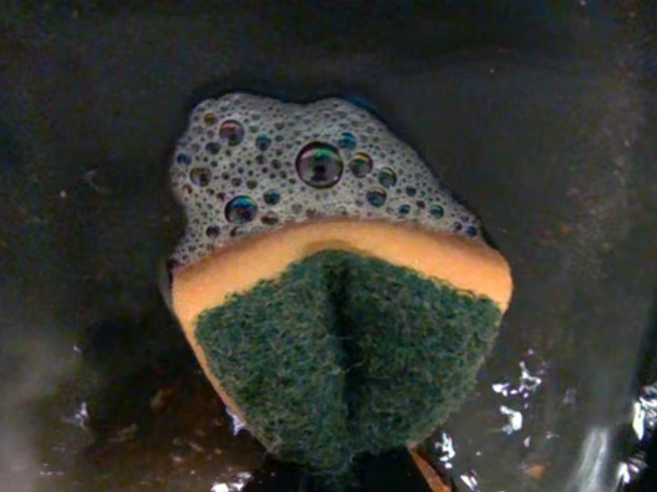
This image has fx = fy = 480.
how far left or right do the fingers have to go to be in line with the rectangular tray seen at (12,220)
5.3 centimeters left.

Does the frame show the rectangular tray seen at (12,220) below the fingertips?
No.

